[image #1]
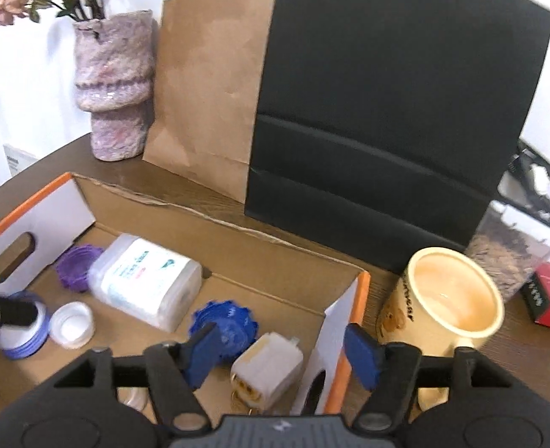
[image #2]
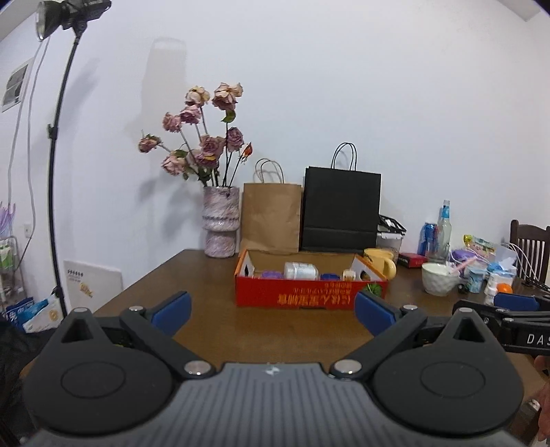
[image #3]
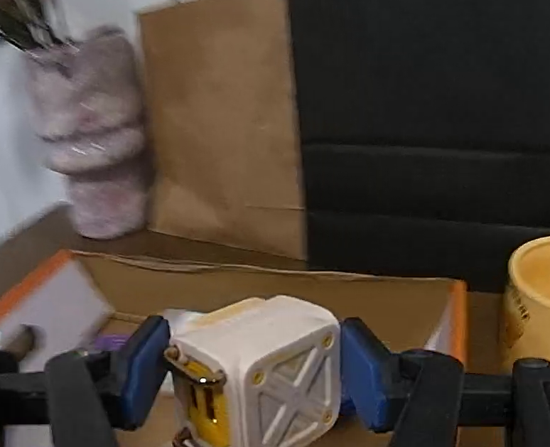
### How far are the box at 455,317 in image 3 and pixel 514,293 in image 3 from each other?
Roughly 2.1 inches.

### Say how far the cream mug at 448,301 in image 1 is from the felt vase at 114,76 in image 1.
About 19.8 inches, straight-line.

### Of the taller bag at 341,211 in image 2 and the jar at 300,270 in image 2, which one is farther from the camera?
That would be the taller bag.

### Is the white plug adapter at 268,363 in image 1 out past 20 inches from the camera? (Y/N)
N

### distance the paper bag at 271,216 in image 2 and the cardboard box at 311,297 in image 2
Just about 16.4 inches.

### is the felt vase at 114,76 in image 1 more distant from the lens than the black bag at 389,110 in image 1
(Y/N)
Y

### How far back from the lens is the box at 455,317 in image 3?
It's roughly 12.2 inches from the lens.

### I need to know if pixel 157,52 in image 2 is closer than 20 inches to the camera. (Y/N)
N

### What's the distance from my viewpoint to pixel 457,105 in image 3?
Close to 15.4 inches.

